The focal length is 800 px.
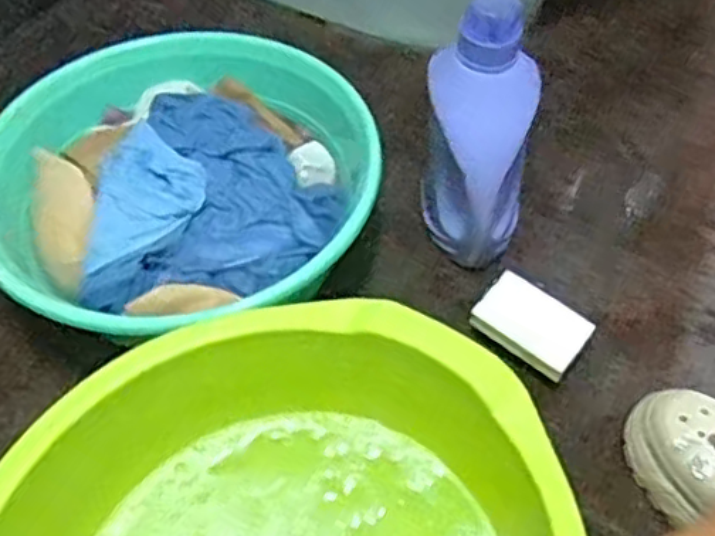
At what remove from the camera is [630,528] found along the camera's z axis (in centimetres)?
72.9

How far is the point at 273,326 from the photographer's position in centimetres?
64.5

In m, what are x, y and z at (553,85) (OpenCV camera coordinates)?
(0.273, -0.254, 1.075)

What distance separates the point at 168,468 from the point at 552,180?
0.550m

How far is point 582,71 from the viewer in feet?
3.611

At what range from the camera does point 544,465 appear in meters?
0.574

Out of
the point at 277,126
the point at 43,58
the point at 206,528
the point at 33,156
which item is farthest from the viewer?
the point at 43,58

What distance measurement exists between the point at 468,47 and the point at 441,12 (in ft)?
1.384

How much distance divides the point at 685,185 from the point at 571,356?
340 millimetres

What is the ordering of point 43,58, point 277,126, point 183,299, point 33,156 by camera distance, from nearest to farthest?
point 183,299
point 33,156
point 277,126
point 43,58

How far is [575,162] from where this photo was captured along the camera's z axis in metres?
0.997

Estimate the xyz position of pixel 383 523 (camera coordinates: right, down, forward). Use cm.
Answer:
(2.4, 20.7, 67.7)

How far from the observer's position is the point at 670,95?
1098 millimetres

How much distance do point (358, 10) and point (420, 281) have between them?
489 mm

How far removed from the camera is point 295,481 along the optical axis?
2.277ft

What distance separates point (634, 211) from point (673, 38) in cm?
37.5

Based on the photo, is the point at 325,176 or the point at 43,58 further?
the point at 43,58

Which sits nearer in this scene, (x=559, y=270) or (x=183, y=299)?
(x=183, y=299)

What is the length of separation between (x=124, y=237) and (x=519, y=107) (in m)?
0.404

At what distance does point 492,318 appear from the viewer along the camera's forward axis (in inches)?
31.80

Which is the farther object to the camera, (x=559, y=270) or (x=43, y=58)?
(x=43, y=58)

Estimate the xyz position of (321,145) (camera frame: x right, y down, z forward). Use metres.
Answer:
(-0.040, -0.141, 0.916)

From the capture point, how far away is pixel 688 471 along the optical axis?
27.34 inches
